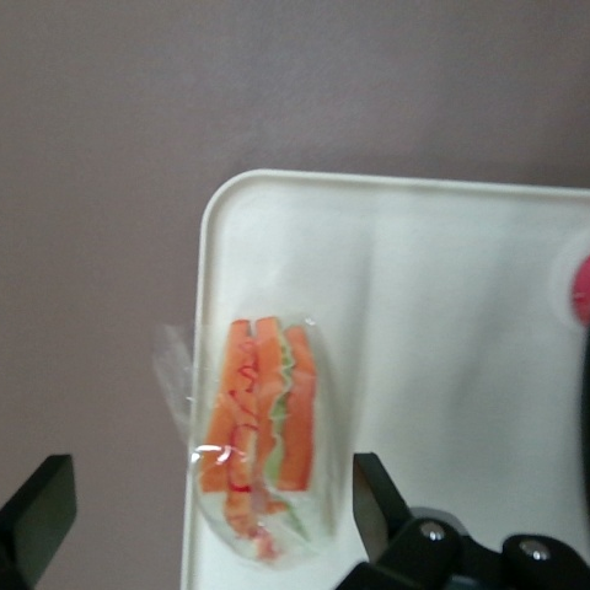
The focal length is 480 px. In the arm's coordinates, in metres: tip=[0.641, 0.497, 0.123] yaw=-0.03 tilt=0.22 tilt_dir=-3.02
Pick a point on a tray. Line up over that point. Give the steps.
Tray: at (434, 283)
Spot straight below the gripper: (260, 384)
Gap right in the image ≈ 0.084 m
Gap up in the image ≈ 0.041 m
Image right, in the arm's axes = (cos(yaw), sin(yaw)) = (cos(-0.03), sin(-0.03)) = (1.000, -0.030)
Image up, in the arm's axes = (-sin(yaw), cos(yaw)) = (0.030, 1.000)
Move = gap right * image right + gap up * image up = 0.084 * (1.000, -0.030) + 0.041 * (0.030, 1.000) = (0.085, 0.038) m
Target = tip + move = (0.641, 0.497) + (0.085, 0.038) = (0.726, 0.535) m
Distance to move = sqrt(0.085^2 + 0.038^2) = 0.093 m
Lined up before the move (within 0.02 m)? 0.093 >= 0.02, so no
